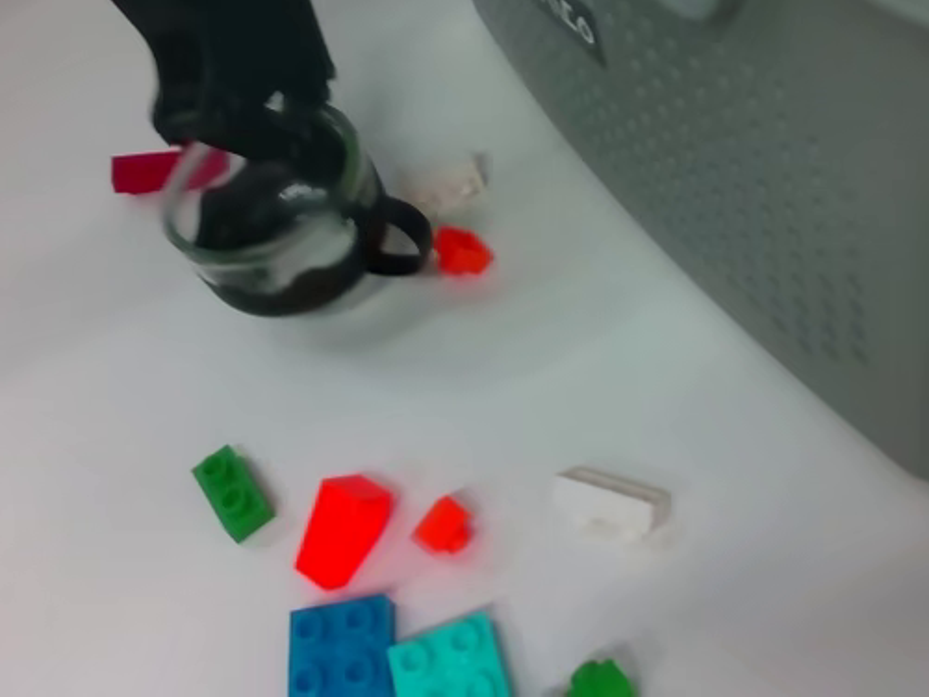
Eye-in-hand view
Prompt: Figure out whether the green brick seen at 234,494 or the teal block seen at 453,660 is nearer the camera.
Response: the teal block

Prompt: is the green brick seen at 234,494 thinner than 3 centimetres across
Response: yes

